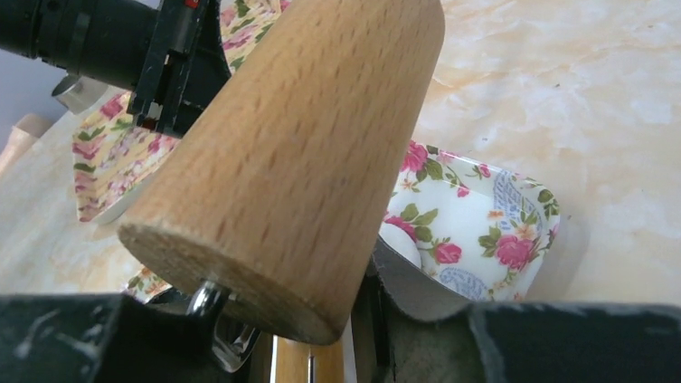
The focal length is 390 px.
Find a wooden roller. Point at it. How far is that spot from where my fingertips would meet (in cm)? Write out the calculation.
Where the fingertips would meet: at (316, 222), depth ≈ 14.9 cm
Wooden roller: at (253, 217), depth ≈ 7.4 cm
Forward = object depth - fingertip depth = 7.4 - 14.9 = -7.5 cm
Right of the fingertips ≈ -1.0 cm
Down from the fingertips ≈ -1.1 cm
Straight-line distance = sqrt(forward^2 + right^2 + down^2) = sqrt((-7.5)^2 + (-1.0)^2 + (-1.1)^2) = 7.6 cm
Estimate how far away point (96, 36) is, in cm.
23.1
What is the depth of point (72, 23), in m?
0.23
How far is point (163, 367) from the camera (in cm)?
4.1
